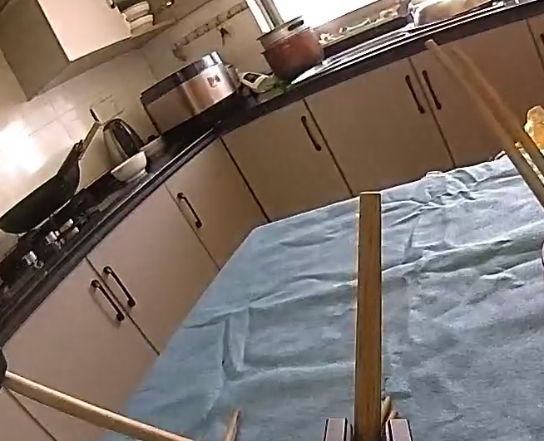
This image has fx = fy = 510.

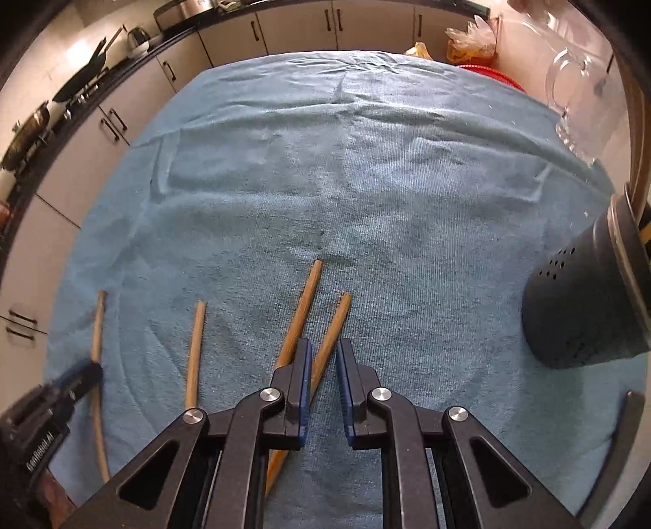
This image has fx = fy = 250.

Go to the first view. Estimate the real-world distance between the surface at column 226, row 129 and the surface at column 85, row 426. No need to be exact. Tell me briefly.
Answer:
Estimated: 1.1m.
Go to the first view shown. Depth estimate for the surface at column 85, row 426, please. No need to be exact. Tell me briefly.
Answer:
The camera is 1.1m from the surface at column 85, row 426.
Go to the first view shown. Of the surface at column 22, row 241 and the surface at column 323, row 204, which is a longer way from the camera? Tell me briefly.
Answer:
The surface at column 323, row 204 is farther.
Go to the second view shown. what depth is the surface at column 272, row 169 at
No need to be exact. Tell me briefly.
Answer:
Somewhere near 0.2m.
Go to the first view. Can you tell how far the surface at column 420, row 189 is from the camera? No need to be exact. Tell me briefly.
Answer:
0.6m or so.
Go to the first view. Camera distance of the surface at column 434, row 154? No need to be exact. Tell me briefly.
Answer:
That's 1.5m.
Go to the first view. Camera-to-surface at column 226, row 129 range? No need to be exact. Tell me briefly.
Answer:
Estimated at 1.8m.
